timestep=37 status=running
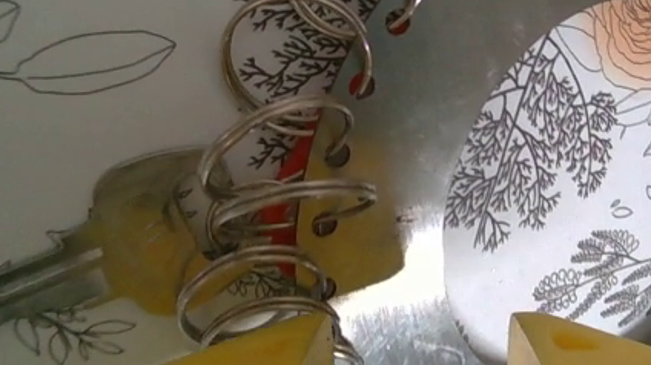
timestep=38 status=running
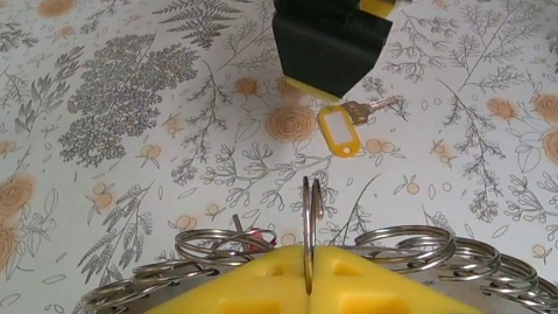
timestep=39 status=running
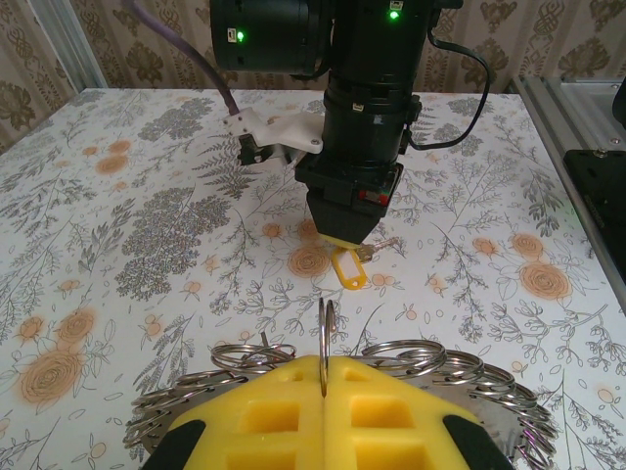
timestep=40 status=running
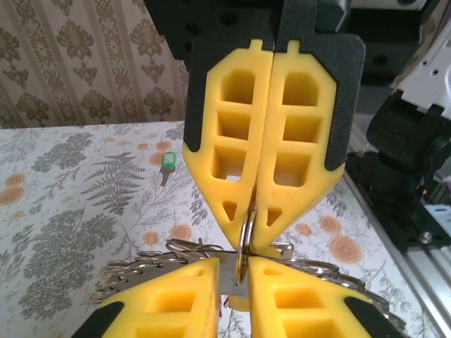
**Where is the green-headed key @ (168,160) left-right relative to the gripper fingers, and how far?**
left by 107 millimetres

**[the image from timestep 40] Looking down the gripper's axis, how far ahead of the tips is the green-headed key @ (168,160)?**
approximately 372 millimetres

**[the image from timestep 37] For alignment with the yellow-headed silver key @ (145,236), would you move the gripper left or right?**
left

